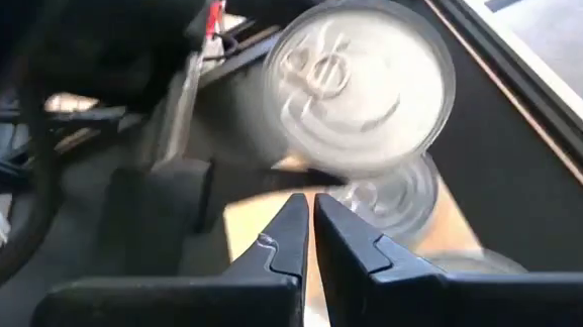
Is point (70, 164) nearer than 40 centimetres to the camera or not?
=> no
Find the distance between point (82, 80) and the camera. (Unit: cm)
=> about 11.6 centimetres
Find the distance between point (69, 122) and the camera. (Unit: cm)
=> about 50.8 centimetres
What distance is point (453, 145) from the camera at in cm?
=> about 33.1 centimetres
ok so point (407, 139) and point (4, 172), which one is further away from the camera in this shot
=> point (4, 172)
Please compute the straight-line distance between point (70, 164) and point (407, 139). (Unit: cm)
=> about 59.9 centimetres
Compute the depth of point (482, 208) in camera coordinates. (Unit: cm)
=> about 29.6 centimetres
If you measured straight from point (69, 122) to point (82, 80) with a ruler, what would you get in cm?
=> about 48.1 centimetres
